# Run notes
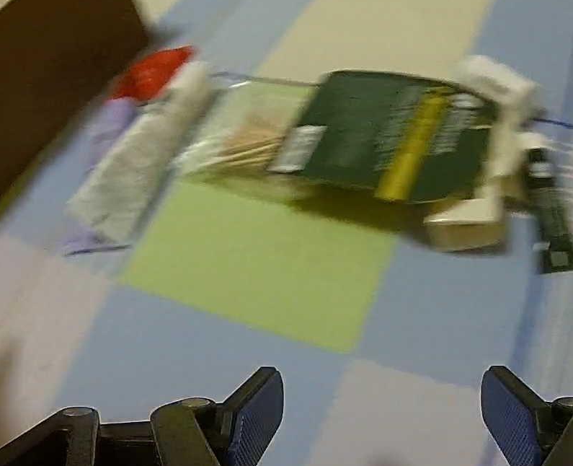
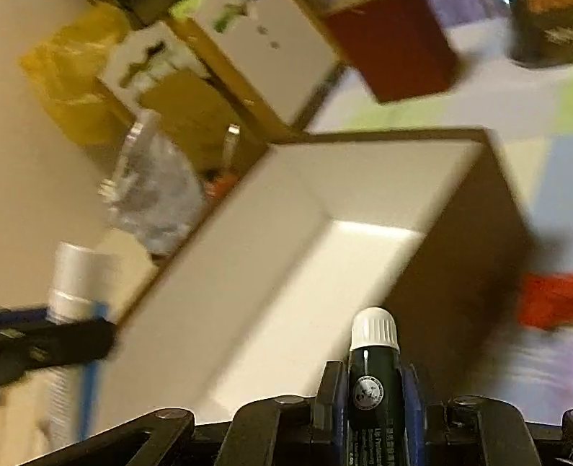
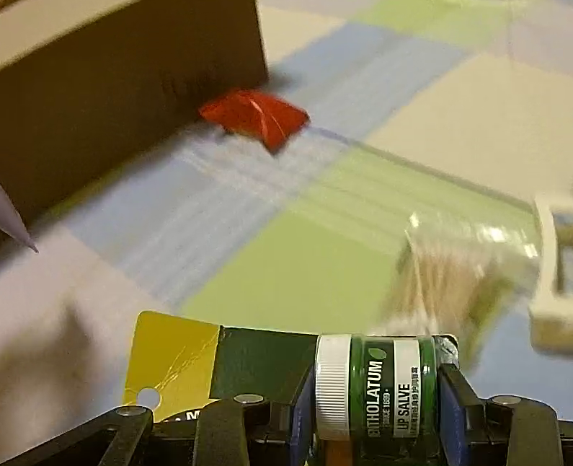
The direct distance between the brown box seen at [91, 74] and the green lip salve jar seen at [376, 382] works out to 320 millimetres.
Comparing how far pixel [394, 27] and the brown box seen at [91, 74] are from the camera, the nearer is the brown box seen at [91, 74].
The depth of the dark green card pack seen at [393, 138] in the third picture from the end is 273 millimetres.
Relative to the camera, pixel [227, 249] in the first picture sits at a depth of 303 millimetres.
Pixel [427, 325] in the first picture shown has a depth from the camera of 248 millimetres.
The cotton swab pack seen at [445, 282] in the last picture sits 259 millimetres from the camera.
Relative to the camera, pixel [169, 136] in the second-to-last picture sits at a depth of 1435 millimetres.
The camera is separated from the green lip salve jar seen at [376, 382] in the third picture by 125 millimetres.
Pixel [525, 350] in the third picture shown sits 239 millimetres from the camera.
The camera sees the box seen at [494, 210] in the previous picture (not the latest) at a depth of 338 millimetres.
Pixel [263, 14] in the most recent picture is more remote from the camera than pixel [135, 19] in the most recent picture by 224 millimetres.
